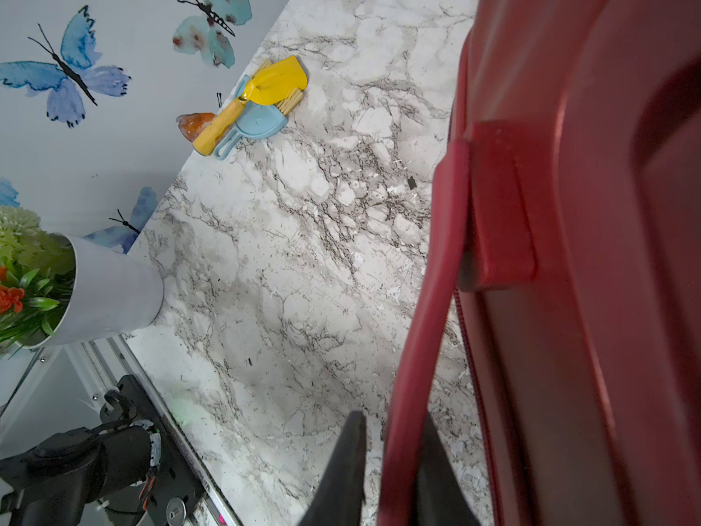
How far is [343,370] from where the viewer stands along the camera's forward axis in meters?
0.328

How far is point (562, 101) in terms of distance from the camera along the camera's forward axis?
58mm

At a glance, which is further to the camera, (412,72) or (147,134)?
(147,134)

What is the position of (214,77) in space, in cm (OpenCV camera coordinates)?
(-22.1, -28.4, 50.0)

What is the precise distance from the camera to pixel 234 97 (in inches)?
19.40

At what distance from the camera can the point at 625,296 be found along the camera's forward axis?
4.9cm

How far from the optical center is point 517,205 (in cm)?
6.3

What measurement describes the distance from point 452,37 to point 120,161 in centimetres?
51.4

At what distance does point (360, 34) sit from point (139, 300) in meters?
0.459

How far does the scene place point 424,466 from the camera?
6.1 centimetres

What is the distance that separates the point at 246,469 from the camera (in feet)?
1.148

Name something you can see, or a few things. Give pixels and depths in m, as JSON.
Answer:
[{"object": "red carry handle", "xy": [424, 318], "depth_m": 0.061}, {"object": "suitcase", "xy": [679, 273], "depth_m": 0.045}]

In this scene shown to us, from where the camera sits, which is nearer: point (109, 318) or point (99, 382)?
point (109, 318)

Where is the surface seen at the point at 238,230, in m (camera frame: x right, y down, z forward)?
(-0.155, -0.042, 0.426)

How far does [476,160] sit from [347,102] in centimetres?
38.3

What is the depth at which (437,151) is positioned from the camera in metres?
0.336

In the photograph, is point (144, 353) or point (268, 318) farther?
point (144, 353)

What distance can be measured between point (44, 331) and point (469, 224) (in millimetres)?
463
